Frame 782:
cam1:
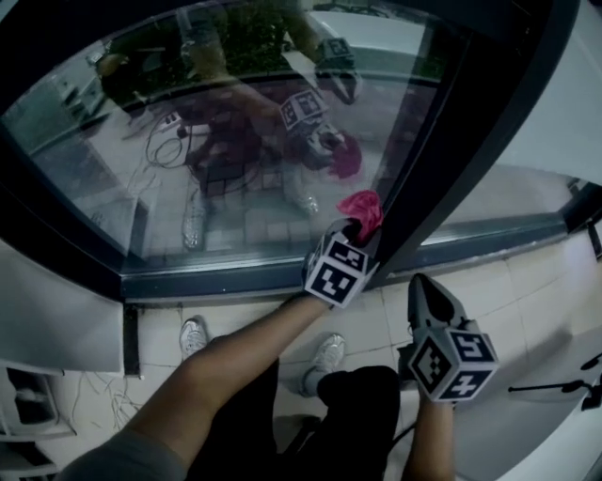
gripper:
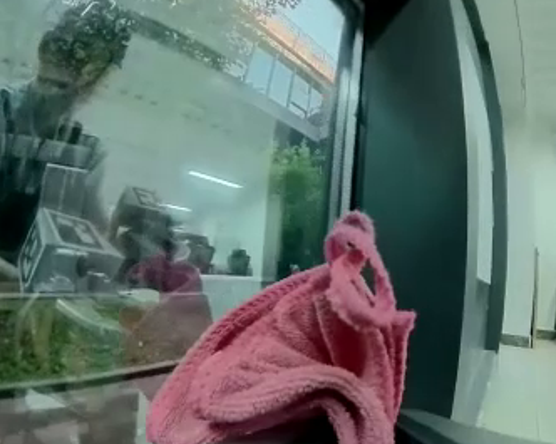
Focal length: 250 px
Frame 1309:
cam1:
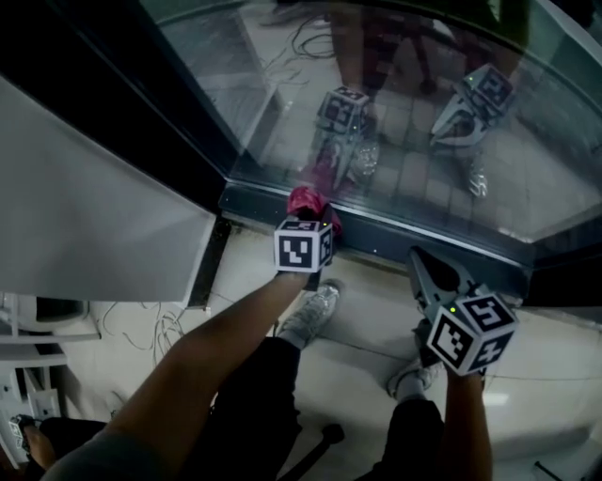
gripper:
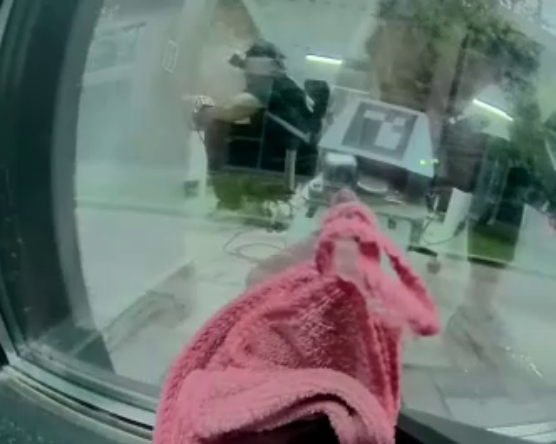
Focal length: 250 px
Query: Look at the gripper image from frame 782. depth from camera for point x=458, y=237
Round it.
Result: Looking through the camera, point x=458, y=237 is about 13cm away.
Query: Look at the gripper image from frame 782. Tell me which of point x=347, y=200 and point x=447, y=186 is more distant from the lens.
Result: Of point x=347, y=200 and point x=447, y=186, the one sitting further away is point x=347, y=200.
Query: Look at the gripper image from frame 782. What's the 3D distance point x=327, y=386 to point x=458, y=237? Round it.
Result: The segment joining point x=327, y=386 and point x=458, y=237 has a length of 12cm.
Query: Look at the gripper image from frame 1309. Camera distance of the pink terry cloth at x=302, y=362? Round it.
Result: Relative to the camera, the pink terry cloth at x=302, y=362 sits at a depth of 9cm.
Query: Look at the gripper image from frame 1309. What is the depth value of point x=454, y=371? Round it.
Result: The distance from the camera to point x=454, y=371 is 41cm.
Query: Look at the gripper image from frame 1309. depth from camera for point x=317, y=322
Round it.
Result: Point x=317, y=322 lies at roughly 9cm from the camera.
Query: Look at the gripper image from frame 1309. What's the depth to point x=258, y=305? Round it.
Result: The scene depth at point x=258, y=305 is 10cm.
